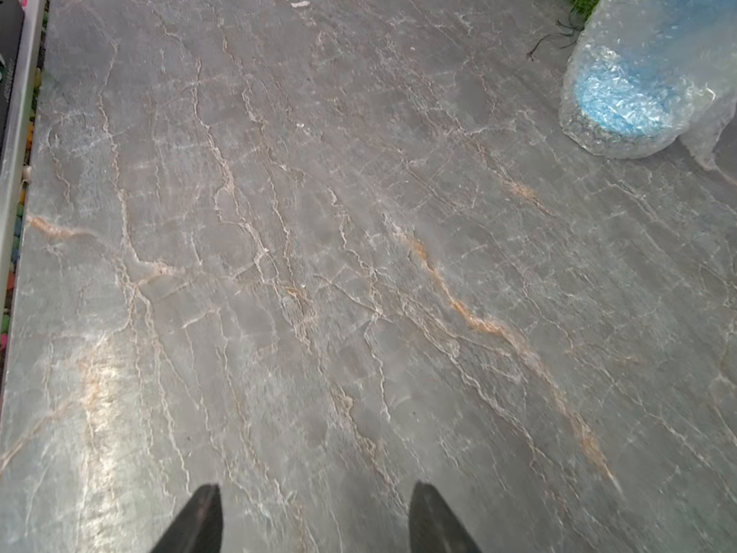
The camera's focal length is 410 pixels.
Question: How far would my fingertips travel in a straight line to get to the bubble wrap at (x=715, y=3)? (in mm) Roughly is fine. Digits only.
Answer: 320

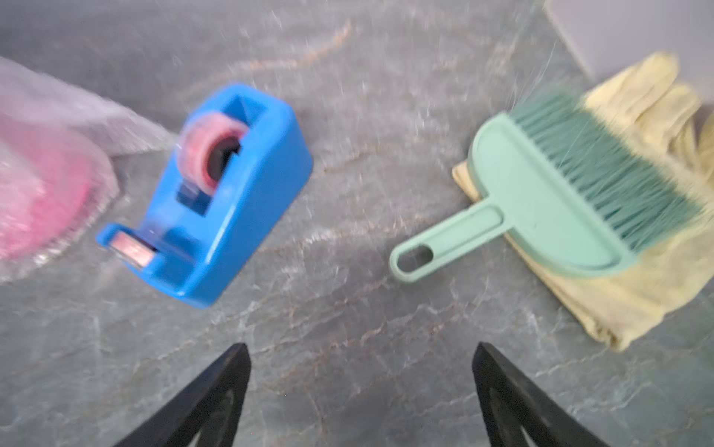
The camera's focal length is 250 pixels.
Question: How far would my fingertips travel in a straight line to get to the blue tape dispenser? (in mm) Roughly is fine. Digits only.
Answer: 105

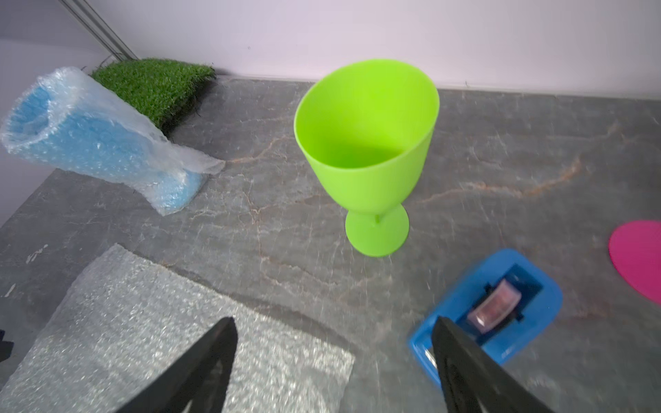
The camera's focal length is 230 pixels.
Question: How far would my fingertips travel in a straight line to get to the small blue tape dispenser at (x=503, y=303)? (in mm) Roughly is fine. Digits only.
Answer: 146

